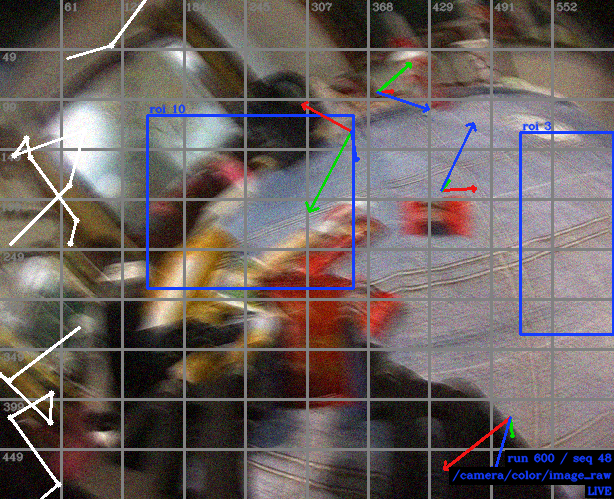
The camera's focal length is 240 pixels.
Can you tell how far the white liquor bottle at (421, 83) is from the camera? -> Around 0.329 metres.
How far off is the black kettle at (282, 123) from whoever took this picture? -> Around 0.499 metres.
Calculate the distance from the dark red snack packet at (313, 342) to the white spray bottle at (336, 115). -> Around 0.482 metres.
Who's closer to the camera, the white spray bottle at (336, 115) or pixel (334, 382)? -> Pixel (334, 382).
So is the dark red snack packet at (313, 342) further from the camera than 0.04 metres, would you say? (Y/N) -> Y.
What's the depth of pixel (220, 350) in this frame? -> Around 0.258 metres.
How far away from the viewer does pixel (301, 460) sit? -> Around 0.129 metres.
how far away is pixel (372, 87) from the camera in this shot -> Around 1.220 metres.
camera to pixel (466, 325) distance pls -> Around 0.136 metres.
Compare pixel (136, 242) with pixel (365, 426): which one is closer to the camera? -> Pixel (365, 426).
